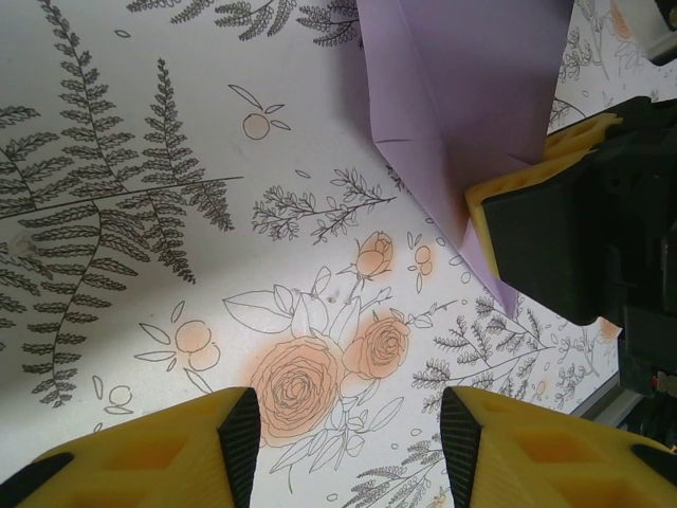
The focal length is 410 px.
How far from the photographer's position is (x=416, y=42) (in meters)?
0.15

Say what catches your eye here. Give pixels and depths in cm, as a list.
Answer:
- plane (465, 95): 15.8 cm

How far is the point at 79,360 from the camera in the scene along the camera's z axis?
0.354ft

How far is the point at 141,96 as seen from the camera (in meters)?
0.11

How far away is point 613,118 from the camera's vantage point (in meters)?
0.14

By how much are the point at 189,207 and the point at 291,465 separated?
10.0 cm

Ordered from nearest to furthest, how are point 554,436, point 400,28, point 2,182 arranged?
1. point 554,436
2. point 2,182
3. point 400,28

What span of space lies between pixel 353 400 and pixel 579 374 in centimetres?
19.5

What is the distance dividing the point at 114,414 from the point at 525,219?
13.9 cm

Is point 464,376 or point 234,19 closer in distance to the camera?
point 234,19

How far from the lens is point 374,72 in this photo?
143 millimetres

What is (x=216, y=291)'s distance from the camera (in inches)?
4.99

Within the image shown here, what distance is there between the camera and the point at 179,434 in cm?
7.0

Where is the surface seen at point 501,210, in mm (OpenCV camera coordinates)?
(55, -15, 142)

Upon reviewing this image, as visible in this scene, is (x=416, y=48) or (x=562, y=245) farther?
(x=416, y=48)

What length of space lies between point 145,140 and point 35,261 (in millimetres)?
41

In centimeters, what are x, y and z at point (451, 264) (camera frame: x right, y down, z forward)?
(5.0, 0.4, 18.8)

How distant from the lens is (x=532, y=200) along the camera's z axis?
0.13m
